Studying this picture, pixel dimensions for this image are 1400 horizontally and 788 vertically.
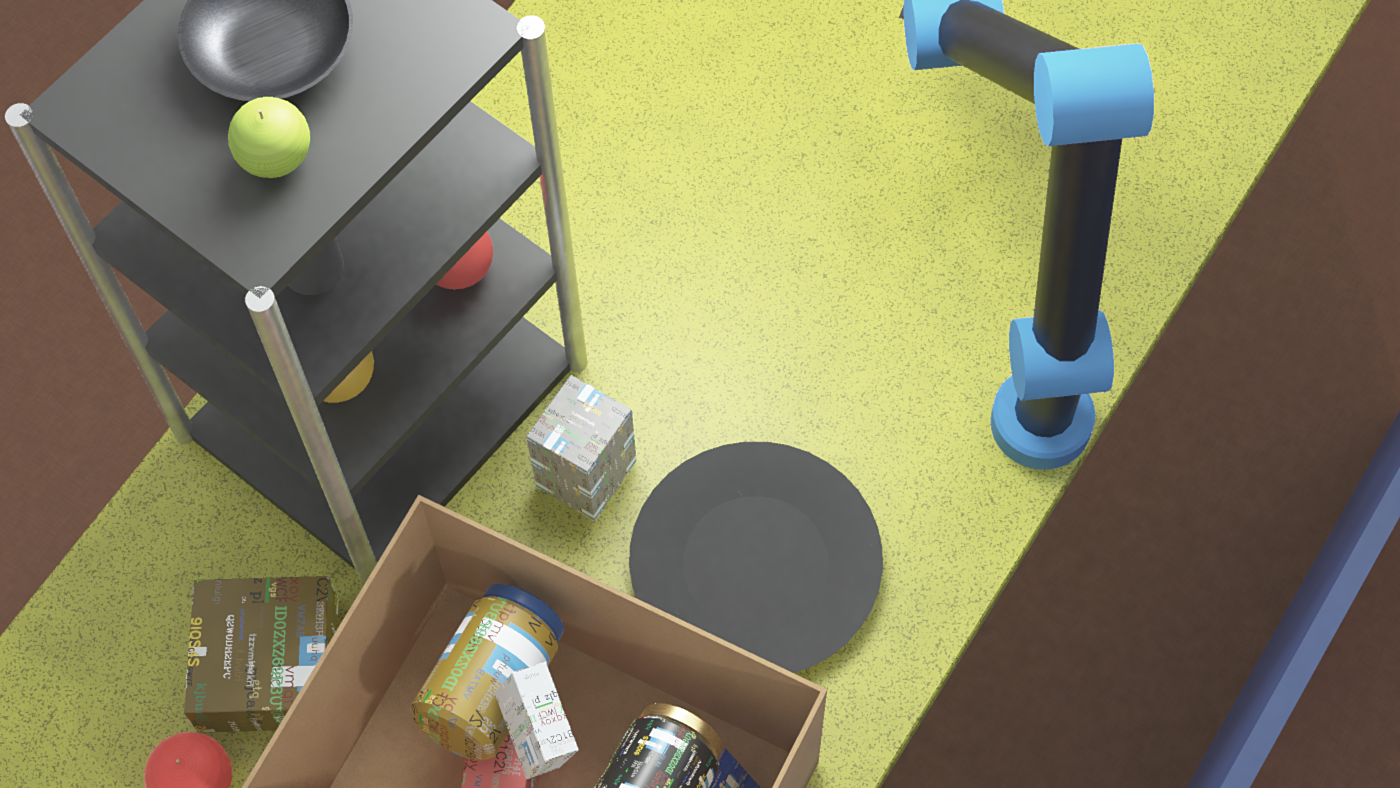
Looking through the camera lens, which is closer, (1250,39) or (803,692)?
(803,692)

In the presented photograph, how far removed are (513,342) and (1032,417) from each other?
525 millimetres

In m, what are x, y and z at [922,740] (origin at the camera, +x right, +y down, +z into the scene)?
(0.302, 0.470, 3.123)

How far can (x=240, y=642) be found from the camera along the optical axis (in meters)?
2.143

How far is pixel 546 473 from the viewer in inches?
87.42

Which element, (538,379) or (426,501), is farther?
(538,379)

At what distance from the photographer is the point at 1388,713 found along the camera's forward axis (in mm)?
3131

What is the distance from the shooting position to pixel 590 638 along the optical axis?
7.035 feet

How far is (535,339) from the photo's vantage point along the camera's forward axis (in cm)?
232.6

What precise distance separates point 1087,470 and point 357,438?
149.6 cm

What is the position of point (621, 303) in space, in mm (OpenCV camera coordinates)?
(-81, -93, 2361)

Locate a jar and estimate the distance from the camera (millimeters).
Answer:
(482,667), 2007 millimeters

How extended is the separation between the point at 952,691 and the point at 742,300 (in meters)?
0.985

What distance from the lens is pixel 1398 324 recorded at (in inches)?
133.22

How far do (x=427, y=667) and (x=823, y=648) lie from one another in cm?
37.7

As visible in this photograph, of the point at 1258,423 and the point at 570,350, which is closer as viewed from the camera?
the point at 570,350

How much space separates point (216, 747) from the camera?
210.8cm

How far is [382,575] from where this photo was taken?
6.629 ft
